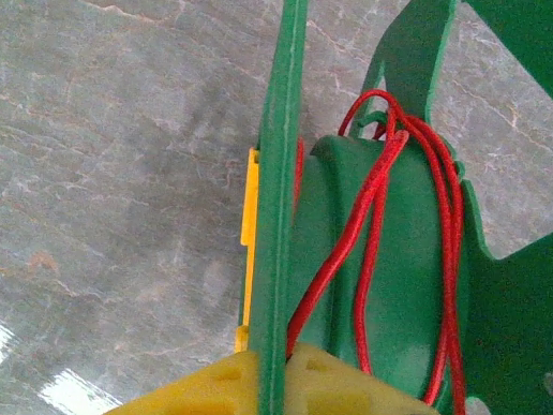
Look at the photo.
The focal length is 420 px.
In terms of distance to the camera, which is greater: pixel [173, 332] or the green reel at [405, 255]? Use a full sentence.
Comparing pixel [173, 332] with the green reel at [405, 255], the object at greater depth is pixel [173, 332].
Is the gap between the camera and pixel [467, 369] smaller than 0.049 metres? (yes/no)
No
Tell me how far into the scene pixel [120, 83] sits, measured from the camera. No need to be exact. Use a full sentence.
From the lens, pixel [120, 83] is about 0.28 metres away.
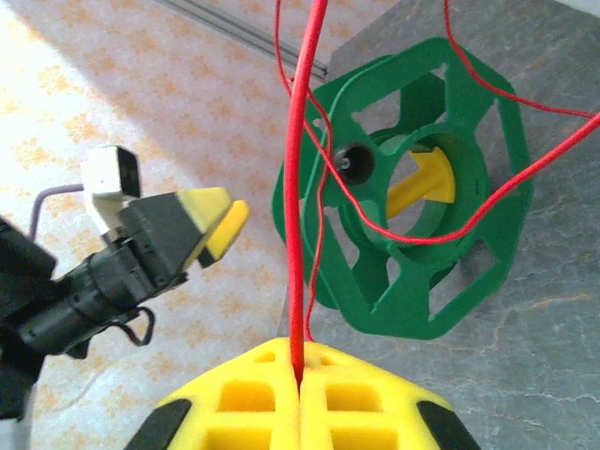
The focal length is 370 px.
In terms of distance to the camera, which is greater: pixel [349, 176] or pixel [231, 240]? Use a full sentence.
Comparing pixel [349, 176] with pixel [231, 240], the object at greater depth is pixel [231, 240].
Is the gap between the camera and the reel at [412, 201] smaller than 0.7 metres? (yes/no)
Yes
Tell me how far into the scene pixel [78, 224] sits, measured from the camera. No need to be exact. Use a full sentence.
From the lens, pixel [78, 224] is about 0.68 metres away.
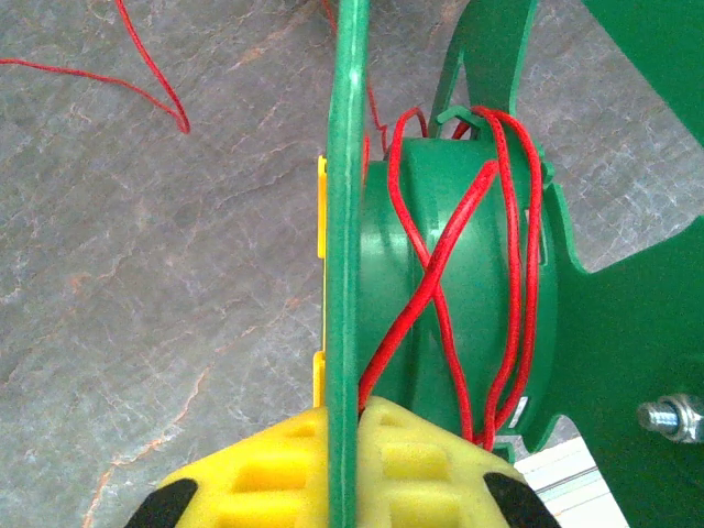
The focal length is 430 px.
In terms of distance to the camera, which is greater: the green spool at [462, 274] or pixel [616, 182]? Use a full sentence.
Comparing the green spool at [462, 274] with pixel [616, 182], the object at greater depth is pixel [616, 182].
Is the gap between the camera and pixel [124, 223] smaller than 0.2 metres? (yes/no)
No
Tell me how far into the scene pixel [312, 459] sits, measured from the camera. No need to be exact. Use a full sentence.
From the lens, pixel [312, 459] is about 0.07 metres away.
